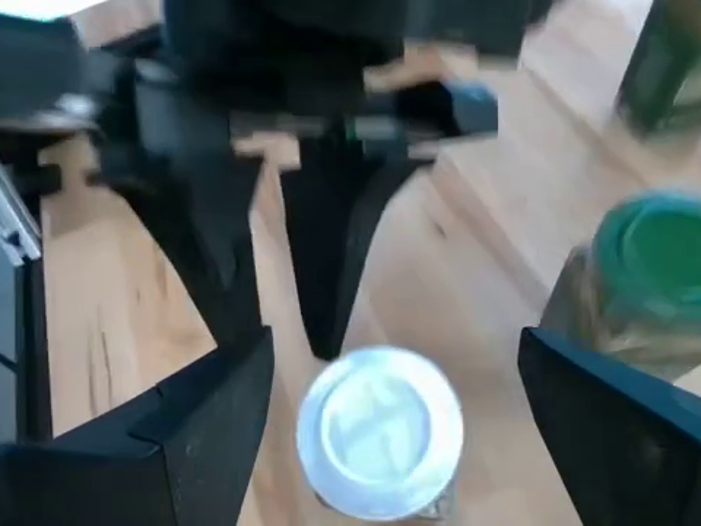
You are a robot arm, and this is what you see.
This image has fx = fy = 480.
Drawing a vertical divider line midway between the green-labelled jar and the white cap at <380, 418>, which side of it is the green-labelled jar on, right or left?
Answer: right
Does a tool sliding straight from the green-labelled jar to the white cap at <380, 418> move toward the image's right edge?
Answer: no
